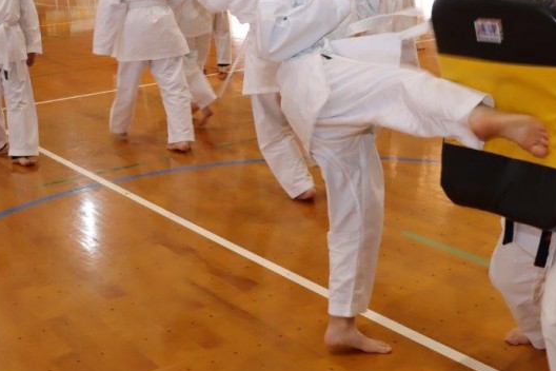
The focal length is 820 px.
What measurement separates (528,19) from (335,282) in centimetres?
157

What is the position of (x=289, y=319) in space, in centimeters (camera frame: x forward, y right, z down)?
(375, 5, 60)

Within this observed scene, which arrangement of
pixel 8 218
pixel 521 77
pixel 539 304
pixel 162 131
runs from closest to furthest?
pixel 521 77 → pixel 539 304 → pixel 8 218 → pixel 162 131

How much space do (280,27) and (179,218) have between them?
2.28 metres

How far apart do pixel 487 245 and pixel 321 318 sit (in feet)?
3.81

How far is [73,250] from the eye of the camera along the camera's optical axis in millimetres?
4706

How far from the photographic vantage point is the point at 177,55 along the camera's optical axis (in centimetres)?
659

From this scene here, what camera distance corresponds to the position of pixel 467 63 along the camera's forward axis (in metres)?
2.31

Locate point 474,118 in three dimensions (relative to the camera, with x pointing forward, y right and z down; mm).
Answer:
(2251, 547, -186)

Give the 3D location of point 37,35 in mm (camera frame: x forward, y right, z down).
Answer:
(6379, -1853, -1161)

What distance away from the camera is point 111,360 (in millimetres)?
3500

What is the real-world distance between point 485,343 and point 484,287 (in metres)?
0.55

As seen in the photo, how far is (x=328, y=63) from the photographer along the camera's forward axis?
2960 millimetres

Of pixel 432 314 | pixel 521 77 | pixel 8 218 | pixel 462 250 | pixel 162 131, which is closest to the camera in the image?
pixel 521 77

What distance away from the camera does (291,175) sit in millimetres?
5303

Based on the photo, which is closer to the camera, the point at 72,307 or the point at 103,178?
the point at 72,307

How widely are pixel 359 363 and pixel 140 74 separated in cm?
409

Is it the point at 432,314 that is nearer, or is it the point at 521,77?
the point at 521,77

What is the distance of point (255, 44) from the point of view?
201 inches

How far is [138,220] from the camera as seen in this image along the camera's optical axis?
5.08m

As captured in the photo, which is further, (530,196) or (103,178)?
(103,178)

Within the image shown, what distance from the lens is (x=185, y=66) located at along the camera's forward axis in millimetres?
7287

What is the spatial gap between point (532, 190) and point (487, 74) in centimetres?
35
